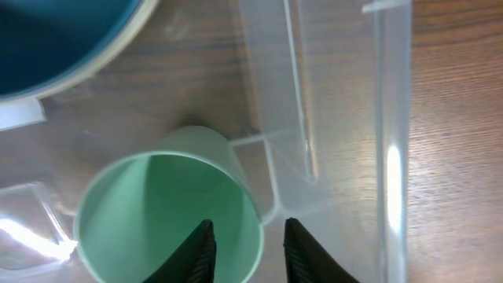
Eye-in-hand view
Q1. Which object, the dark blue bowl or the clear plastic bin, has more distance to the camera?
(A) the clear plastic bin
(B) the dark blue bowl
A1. (A)

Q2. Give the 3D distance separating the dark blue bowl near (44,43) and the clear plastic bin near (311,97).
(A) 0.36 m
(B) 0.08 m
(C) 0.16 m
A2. (C)

